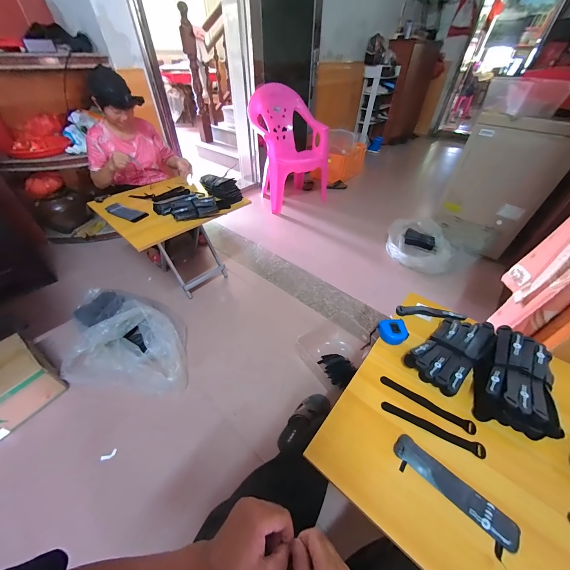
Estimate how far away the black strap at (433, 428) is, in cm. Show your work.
Endpoints: (382, 402), (486, 454)
Physical span ≈ 24.5 cm
Span in pixels = sqrt((486 - 382)^2 + (454 - 402)^2) = 116 px
Focal length ≈ 240 px
Distance from the camera = focal length * physical span / span in pixels = 240 * 24.5 / 116 = 50.7 cm
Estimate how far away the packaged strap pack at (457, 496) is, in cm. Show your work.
Endpoints: (401, 434), (518, 551)
Physical span ≈ 29.9 cm
Span in pixels = sqrt((518 - 401)^2 + (551 - 434)^2) = 165 px
Distance from the camera = focal length * physical span / span in pixels = 240 * 29.9 / 165 = 43.5 cm
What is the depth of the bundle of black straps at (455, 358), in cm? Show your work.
Endpoints: (486, 323), (435, 387)
Physical span ≈ 20.3 cm
Span in pixels = sqrt((486 - 435)^2 + (387 - 323)^2) = 82 px
Distance from the camera = focal length * physical span / span in pixels = 240 * 20.3 / 82 = 59.4 cm
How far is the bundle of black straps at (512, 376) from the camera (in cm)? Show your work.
Endpoints: (519, 332), (519, 432)
Physical span ≈ 22.3 cm
Span in pixels = 432 - 332 = 100 px
Distance from the camera = focal length * physical span / span in pixels = 240 * 22.3 / 100 = 53.5 cm
